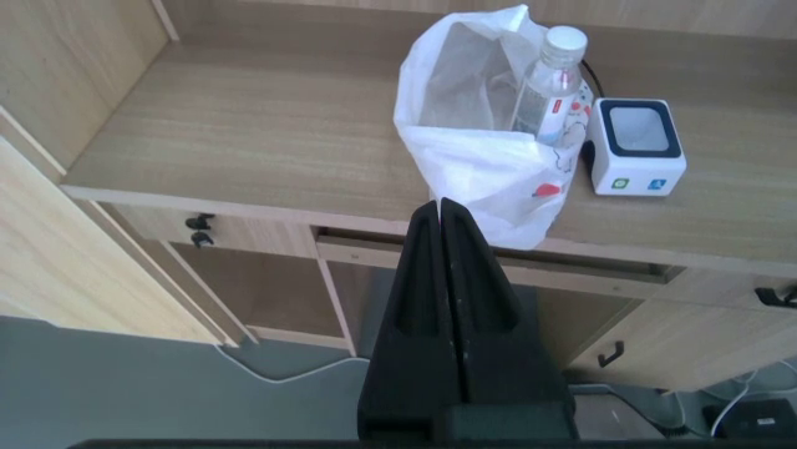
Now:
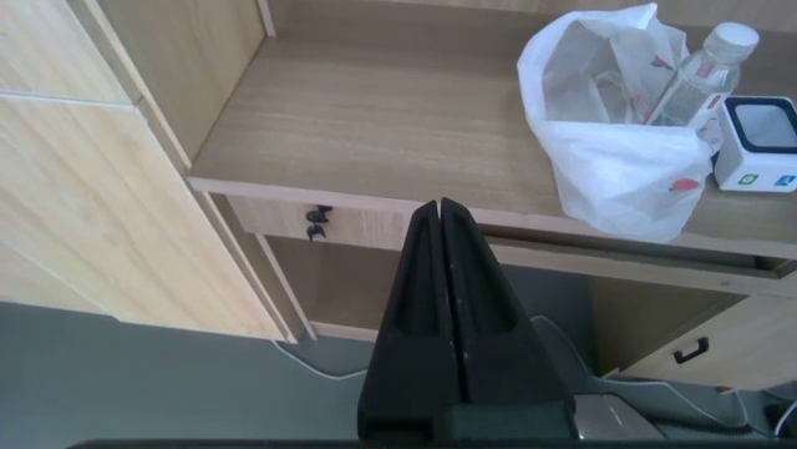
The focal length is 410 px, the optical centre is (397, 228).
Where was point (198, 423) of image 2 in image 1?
[134, 427]
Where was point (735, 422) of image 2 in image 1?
[673, 423]
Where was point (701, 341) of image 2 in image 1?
[617, 344]
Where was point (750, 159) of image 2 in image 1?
[616, 162]
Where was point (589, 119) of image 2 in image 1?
[474, 122]
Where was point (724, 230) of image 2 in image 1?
[593, 235]
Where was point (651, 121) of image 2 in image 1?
[511, 126]
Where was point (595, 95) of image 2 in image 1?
[484, 98]
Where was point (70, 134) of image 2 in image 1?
out of view
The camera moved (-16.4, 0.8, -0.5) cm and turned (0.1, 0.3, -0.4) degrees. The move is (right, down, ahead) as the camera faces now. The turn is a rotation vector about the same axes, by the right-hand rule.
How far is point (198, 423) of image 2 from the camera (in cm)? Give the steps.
In image 1: (134, 427)
Lens distortion: small
Corrected for the turn = (134, 427) rotated by (-0.1, -0.3, 0.4) degrees = (129, 427)
Parallax in x = 129 - 198 = -69 px
Pixels from centre = 129 - 397 = -268 px
Depth = (focal length × move right - pixels from centre × move ahead) / parallax = (410 × (-16.4) - (-268) × (-0.5)) / (-69) = (-6724 - 134) / (-69) = -6858 / (-69) = 99.4 cm
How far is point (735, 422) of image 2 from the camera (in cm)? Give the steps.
In image 1: (673, 423)
Lens distortion: small
Corrected for the turn = (673, 423) rotated by (-0.1, -0.3, 0.4) degrees = (669, 425)
Parallax in x = 669 - 735 = -66 px
Pixels from centre = 669 - 397 = 272 px
Depth = (focal length × move right - pixels from centre × move ahead) / parallax = (410 × (-16.4) - 272 × (-0.5)) / (-66) = (-6724 - (-136)) / (-66) = -6588 / (-66) = 99.8 cm
